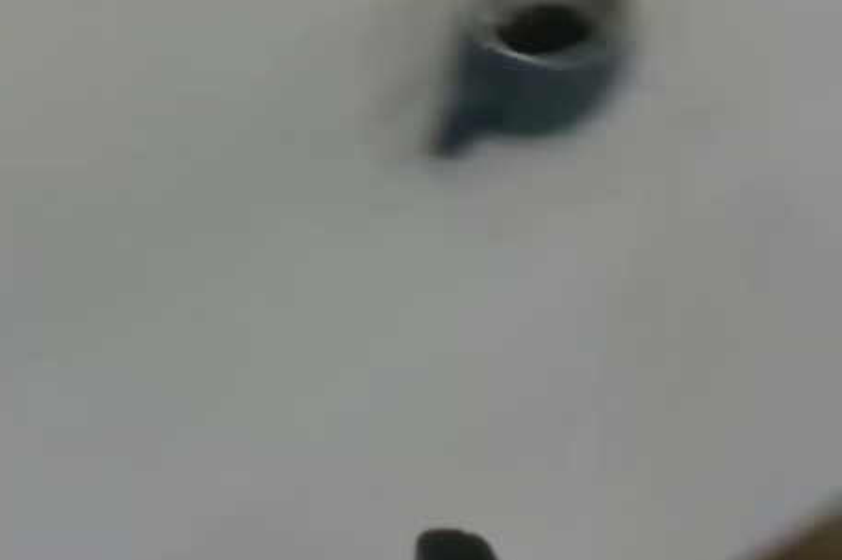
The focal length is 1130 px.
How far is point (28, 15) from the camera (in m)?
0.694
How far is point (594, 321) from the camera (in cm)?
60.1
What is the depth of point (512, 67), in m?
0.551
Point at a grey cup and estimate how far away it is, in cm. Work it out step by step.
Pixel: (544, 30)
Endpoints: (458, 29), (619, 65)
Size in pixels = sqrt((619 - 458)**2 + (65 - 29)**2) = 165 px
Physical size ~ 8.6 cm
Depth = focal length * physical size / size in pixels = 1130 * 8.6 / 165 = 58.9 cm
